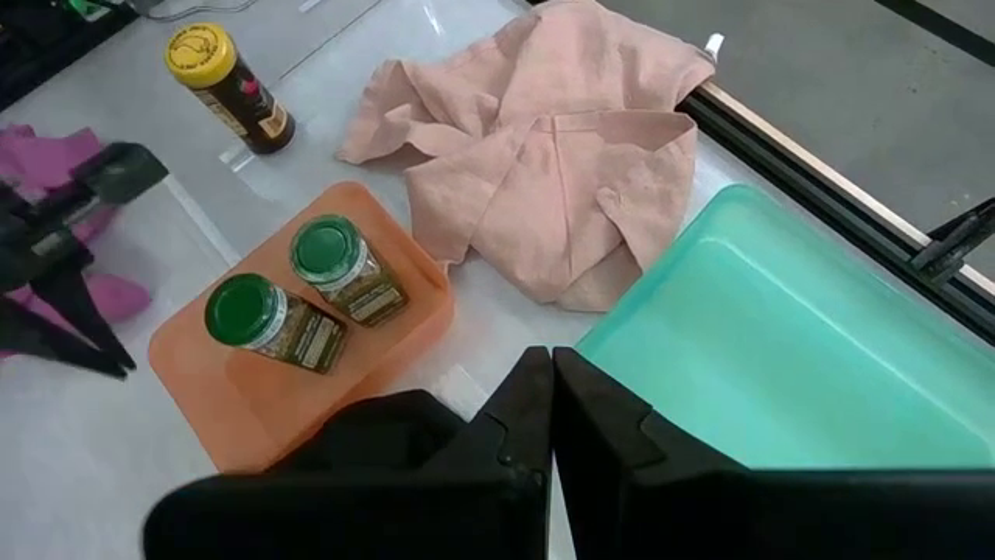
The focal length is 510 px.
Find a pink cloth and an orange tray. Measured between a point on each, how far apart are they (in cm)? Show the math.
Pink cloth: at (544, 126), depth: about 42.0 cm
Orange tray: at (254, 402), depth: about 34.7 cm
Gap in the image plane: about 29.6 cm
Depth gap = 42.0 - 34.7 = 7.3 cm
Straight-line distance = sqrt(gap in the image plane^2 + depth gap^2) = sqrt(29.6^2 + 7.3^2) = 30.5 cm
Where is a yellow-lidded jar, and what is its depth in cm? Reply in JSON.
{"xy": [205, 63], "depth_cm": 36.3}
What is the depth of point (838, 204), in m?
0.383
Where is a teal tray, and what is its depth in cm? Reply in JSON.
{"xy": [789, 357], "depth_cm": 36.1}
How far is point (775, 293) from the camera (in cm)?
37.5
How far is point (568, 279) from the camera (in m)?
0.372
